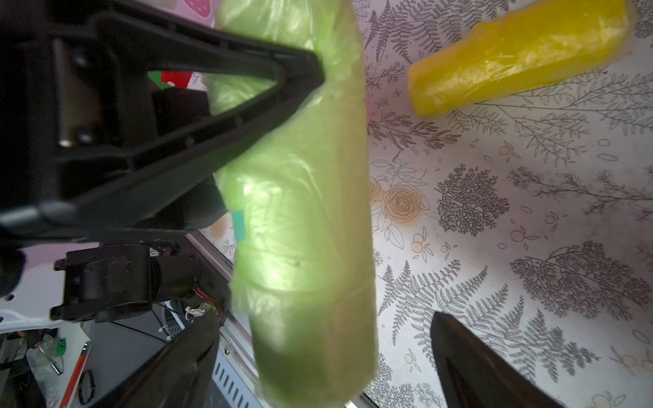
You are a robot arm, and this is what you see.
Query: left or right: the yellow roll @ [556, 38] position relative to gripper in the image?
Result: right
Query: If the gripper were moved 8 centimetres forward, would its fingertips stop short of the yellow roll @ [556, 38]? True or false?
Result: True.
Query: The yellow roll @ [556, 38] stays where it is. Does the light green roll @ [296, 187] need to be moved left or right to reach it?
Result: right
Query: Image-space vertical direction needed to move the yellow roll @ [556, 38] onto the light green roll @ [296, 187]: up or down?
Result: down
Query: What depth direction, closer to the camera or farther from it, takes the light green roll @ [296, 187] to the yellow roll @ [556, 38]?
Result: farther
